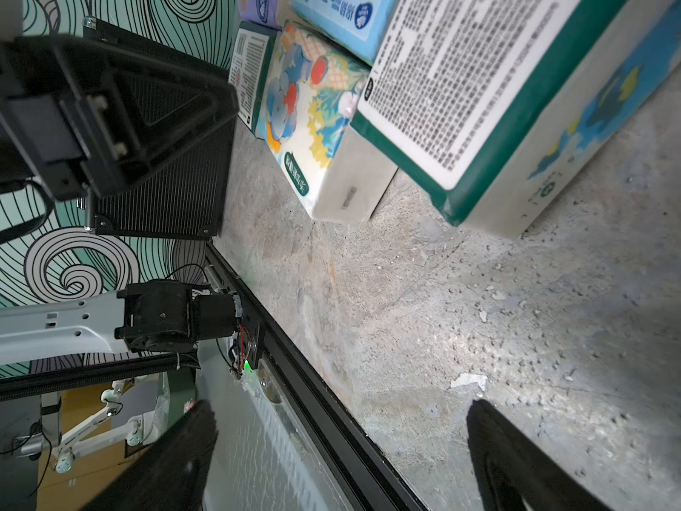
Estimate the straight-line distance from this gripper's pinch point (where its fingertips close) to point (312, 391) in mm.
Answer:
202

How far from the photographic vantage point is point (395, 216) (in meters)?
0.20

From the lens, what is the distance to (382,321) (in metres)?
0.21

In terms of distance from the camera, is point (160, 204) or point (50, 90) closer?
point (50, 90)

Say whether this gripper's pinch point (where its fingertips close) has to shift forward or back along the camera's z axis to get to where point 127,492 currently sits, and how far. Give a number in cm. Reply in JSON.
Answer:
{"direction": "back", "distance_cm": 3.5}

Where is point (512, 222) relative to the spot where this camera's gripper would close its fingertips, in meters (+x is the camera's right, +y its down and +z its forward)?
(0.074, -0.063, 0.027)

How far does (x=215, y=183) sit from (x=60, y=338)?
12.38 inches

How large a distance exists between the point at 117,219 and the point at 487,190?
56.2 centimetres

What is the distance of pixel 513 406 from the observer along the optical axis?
0.14m

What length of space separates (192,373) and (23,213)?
46.5 cm

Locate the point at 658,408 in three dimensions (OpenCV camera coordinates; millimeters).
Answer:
(112, 50, 104)

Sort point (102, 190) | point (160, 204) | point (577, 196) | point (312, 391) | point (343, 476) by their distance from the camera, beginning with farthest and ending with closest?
point (160, 204), point (312, 391), point (343, 476), point (102, 190), point (577, 196)

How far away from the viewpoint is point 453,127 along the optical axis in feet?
0.35

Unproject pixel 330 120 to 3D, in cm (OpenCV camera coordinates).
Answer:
(-0.6, -7.7, 17.6)

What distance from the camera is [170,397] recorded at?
69.4cm

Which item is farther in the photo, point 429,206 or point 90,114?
point 429,206

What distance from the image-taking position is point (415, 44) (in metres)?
0.12

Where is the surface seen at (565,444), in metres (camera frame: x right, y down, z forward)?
(0.095, 0.075, 0.124)

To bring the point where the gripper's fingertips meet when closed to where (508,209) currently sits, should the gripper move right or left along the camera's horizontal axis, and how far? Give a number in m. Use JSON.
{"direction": "right", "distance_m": 0.068}

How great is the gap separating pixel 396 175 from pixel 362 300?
0.09 metres

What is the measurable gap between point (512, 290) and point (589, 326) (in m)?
0.03

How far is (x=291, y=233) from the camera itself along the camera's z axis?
12.84 inches

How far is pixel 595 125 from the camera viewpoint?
10.1 centimetres

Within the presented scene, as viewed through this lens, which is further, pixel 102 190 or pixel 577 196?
pixel 102 190

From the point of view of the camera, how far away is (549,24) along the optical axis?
0.278ft

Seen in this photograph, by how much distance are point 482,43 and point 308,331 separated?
0.823ft

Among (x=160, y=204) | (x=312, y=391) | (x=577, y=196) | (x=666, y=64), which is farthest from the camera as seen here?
(x=160, y=204)
